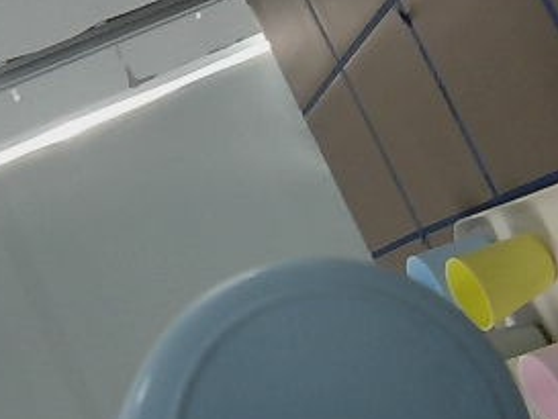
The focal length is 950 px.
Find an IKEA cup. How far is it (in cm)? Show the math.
Position in the image: (493, 278)
Edge pixels: (487, 248), (518, 310)
Apparent size = sqrt((518 - 487)^2 + (310 - 248)^2) = 69 px
Physical size ≈ 6.7 cm
Distance = focal length * physical size / apparent size = 950 * 6.7 / 69 = 92.2 cm
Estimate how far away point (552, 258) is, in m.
0.91
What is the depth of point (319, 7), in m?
1.21
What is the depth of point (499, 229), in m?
0.99
